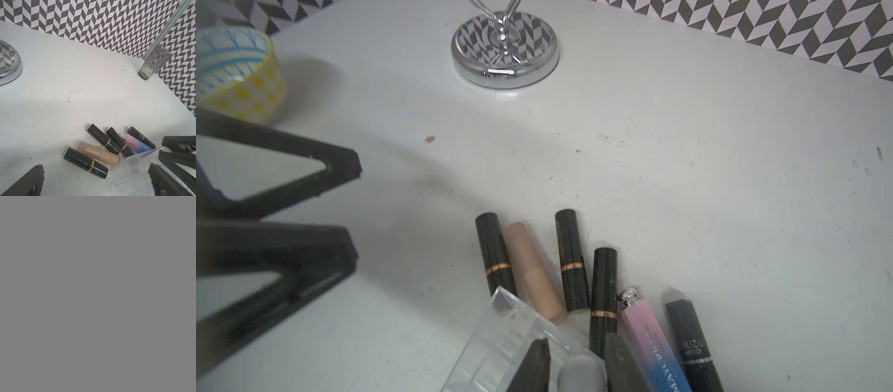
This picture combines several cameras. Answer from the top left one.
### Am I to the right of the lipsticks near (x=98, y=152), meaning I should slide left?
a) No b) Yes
a) No

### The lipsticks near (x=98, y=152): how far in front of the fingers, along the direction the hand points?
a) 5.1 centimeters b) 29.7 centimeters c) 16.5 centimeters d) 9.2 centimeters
d) 9.2 centimeters

